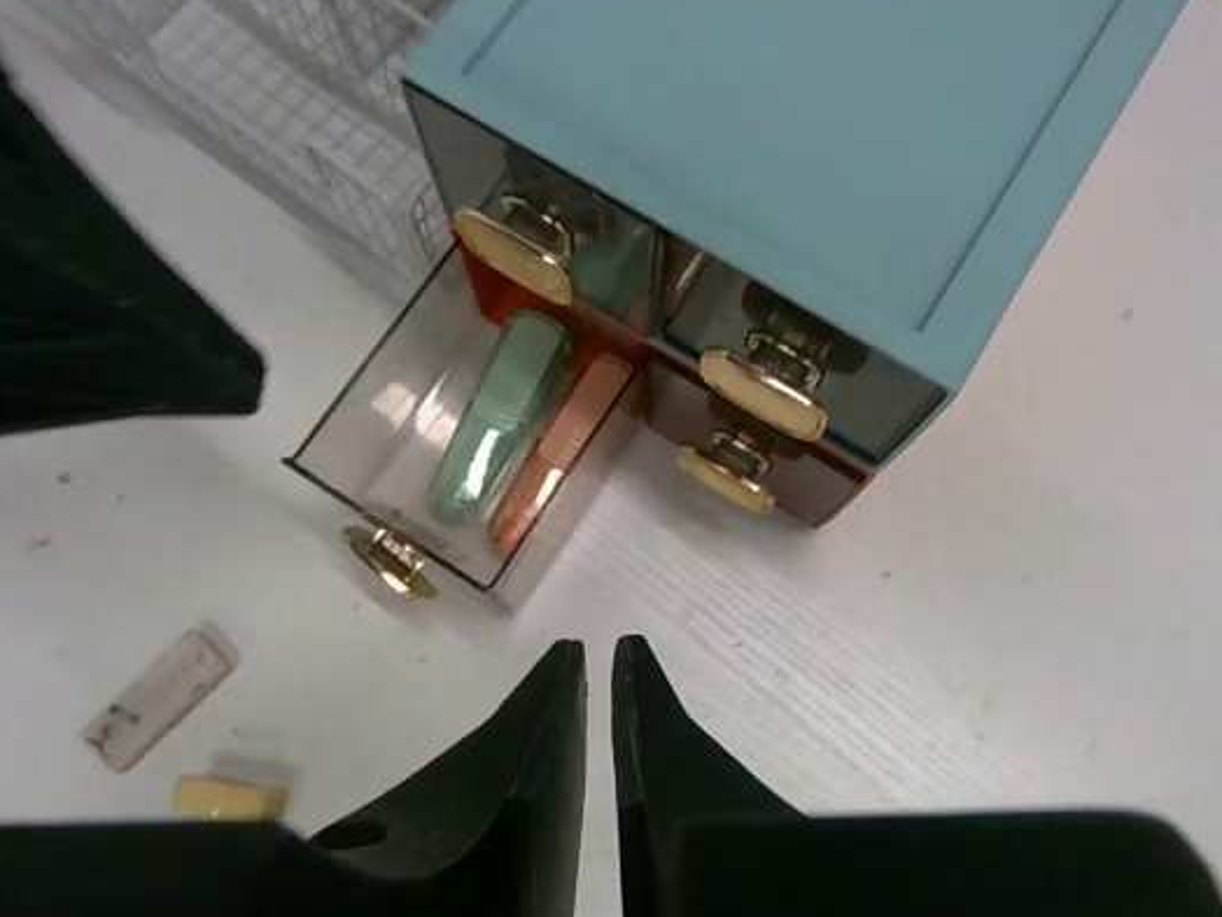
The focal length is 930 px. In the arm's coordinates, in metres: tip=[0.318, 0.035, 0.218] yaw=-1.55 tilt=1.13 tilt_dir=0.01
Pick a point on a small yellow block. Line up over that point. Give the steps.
Small yellow block: at (206, 799)
Going straight down, the gripper lands at: (615, 727)
Error right in the picture ≈ -0.142 m
Error up in the picture ≈ -0.024 m
Picture right, in the arm's axes = (cos(yaw), sin(yaw)) = (cos(-1.55), sin(-1.55)) = (0.021, -1.000)
Picture up, in the arm's axes = (-sin(yaw), cos(yaw)) = (1.000, 0.021)
Move = error right × picture right + error up × picture up = -0.142 × (0.021, -1.000) + (-0.024) × (1.000, 0.021) = (-0.027, 0.141) m
Target = tip + move = (0.318, 0.035) + (-0.027, 0.141) = (0.291, 0.176) m
Length of the move = √((-0.027)² + 0.141²) = 0.144 m
Lined up before moving (within 0.02 m)? 0.144 ≥ 0.02, so no
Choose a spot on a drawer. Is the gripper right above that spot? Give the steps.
Drawer: at (472, 439)
Going straight down, the gripper lands at: (615, 727)
Error right in the picture ≈ -0.055 m
Error up in the picture ≈ 0.110 m
Picture right, in the arm's axes = (cos(yaw), sin(yaw)) = (cos(-1.55), sin(-1.55)) = (0.021, -1.000)
Picture up, in the arm's axes = (-sin(yaw), cos(yaw)) = (1.000, 0.021)
Move = error right × picture right + error up × picture up = -0.055 × (0.021, -1.000) + 0.110 × (1.000, 0.021) = (0.109, 0.057) m
Target = tip + move = (0.318, 0.035) + (0.109, 0.057) = (0.427, 0.092) m
Length of the move = √(0.109² + 0.057²) = 0.123 m
Lined up (within 0.02 m)? 0.123 ≥ 0.02, so no
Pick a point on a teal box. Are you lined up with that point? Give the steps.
Teal box: at (829, 164)
Going straight down, the gripper lands at: (615, 727)
Error right in the picture ≈ 0.056 m
Error up in the picture ≈ 0.130 m
Picture right, in the arm's axes = (cos(yaw), sin(yaw)) = (cos(-1.55), sin(-1.55)) = (0.021, -1.000)
Picture up, in the arm's axes = (-sin(yaw), cos(yaw)) = (1.000, 0.021)
Move = error right × picture right + error up × picture up = 0.056 × (0.021, -1.000) + 0.130 × (1.000, 0.021) = (0.131, -0.053) m
Target = tip + move = (0.318, 0.035) + (0.131, -0.053) = (0.449, -0.018) m
Length of the move = √(0.131² + (-0.053)²) = 0.141 m
Lined up (within 0.02 m)? 0.141 ≥ 0.02, so no
